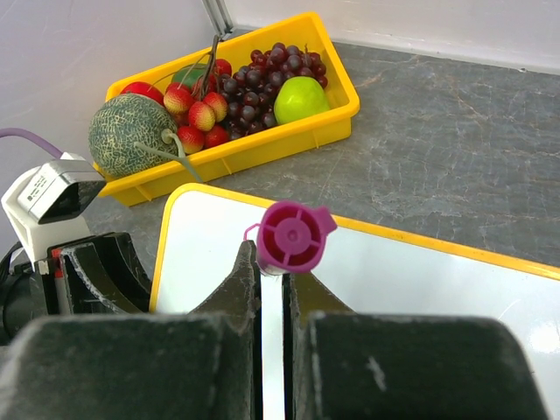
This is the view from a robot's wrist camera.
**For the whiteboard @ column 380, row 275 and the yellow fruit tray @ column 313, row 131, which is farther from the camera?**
The yellow fruit tray

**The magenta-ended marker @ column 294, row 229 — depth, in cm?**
About 8 cm

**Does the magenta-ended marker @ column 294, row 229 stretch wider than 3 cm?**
No

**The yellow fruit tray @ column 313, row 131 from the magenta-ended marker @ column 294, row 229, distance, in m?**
About 0.37 m

